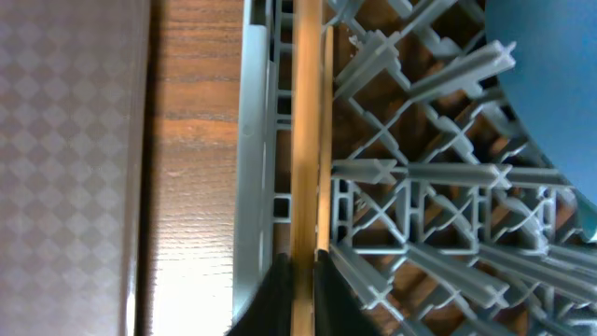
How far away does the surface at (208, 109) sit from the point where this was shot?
208 mm.
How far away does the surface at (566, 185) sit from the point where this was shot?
150 mm.
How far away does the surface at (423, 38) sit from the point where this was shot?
213 mm.
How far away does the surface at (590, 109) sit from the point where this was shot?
120 mm.
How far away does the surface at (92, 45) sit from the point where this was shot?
198 mm.
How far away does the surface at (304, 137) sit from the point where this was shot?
91 mm.
